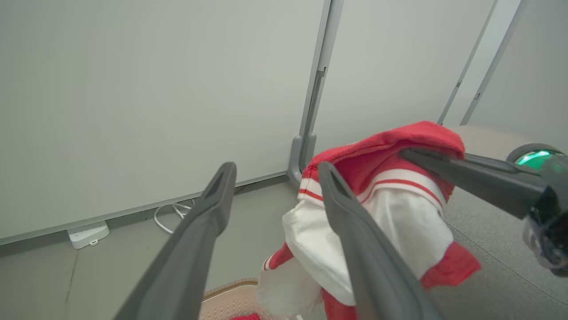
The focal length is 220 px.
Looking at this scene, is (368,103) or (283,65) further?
(368,103)

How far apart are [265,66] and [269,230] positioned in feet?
1.710

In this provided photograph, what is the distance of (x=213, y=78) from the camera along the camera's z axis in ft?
1.886

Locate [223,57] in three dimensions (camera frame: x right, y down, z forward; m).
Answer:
(-0.156, -0.251, 0.562)

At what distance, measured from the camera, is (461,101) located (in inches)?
49.93

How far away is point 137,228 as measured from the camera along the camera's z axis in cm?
66.1

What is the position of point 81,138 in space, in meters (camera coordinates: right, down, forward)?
(-0.465, -0.035, 0.481)

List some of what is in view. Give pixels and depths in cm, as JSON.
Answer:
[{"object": "hanging garment", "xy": [399, 209], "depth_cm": 14.4}]

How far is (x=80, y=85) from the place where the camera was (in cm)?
43.6

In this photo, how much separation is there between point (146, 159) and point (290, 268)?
54.8 centimetres

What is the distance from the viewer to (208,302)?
1.279 ft

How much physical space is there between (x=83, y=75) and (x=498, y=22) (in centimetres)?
170.0

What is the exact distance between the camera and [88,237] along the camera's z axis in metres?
0.586

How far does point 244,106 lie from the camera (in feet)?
2.171

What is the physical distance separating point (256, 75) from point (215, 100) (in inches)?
5.50

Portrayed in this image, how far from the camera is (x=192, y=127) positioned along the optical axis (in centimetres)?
61.0

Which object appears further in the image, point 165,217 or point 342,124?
point 342,124

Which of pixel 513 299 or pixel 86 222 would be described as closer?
pixel 513 299
